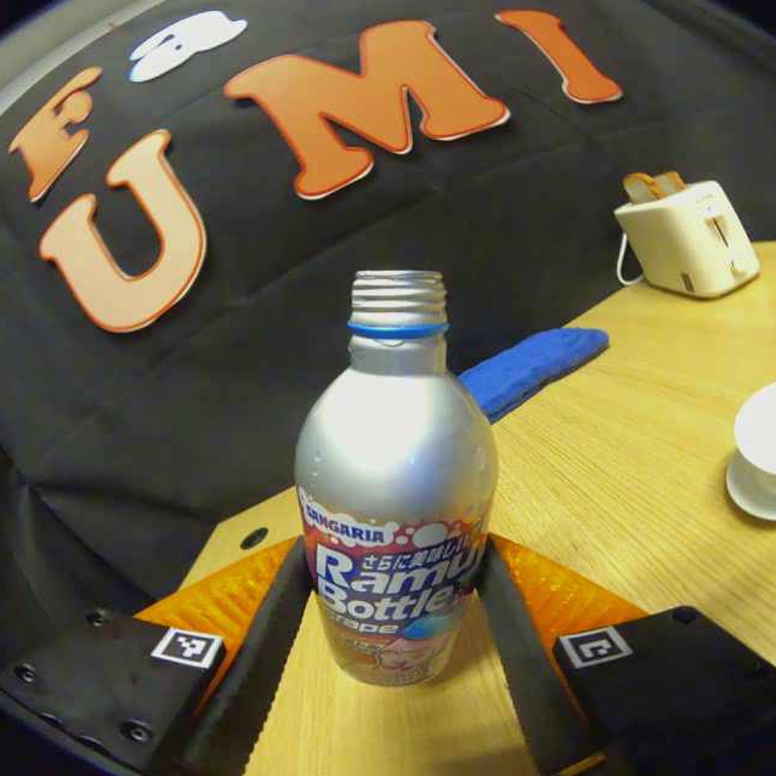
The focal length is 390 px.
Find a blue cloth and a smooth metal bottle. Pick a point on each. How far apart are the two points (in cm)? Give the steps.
Blue cloth: pixel (549, 353), depth ≈ 43.8 cm
Smooth metal bottle: pixel (398, 453), depth ≈ 9.0 cm
Offset across the image ≈ 20.4 cm
Depth offset = 43.8 − 9.0 = 34.8 cm
Distance = √(offset across the image² + depth offset²) = √(20.4² + 34.8²) = 40.3 cm
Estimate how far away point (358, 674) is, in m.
0.123
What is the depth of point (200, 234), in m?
0.421
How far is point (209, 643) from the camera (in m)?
0.063
